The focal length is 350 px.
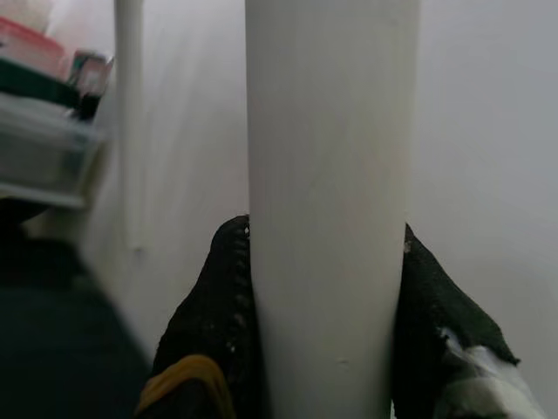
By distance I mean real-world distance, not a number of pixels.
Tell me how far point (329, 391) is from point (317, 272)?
0.023 metres

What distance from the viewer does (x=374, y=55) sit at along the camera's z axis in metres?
0.056

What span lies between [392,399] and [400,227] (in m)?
0.033

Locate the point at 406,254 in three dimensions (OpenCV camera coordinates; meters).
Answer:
(0.025, 0.010, 0.069)

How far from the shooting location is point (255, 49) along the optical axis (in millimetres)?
59

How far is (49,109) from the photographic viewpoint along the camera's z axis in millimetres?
827

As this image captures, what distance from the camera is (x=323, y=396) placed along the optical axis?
2.48 inches

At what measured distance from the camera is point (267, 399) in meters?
0.065

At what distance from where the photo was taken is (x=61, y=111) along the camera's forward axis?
2.709ft

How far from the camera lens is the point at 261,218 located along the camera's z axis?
6.2cm

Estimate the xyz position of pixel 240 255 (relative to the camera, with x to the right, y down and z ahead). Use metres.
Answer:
(-0.007, 0.010, 0.067)

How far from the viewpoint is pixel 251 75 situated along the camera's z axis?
60 mm

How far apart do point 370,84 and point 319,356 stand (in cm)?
4.7

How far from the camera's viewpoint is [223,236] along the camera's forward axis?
0.238ft

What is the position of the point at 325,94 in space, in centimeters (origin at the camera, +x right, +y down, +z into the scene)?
(0.7, -1.8, 5.6)

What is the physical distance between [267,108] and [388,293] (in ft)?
0.127
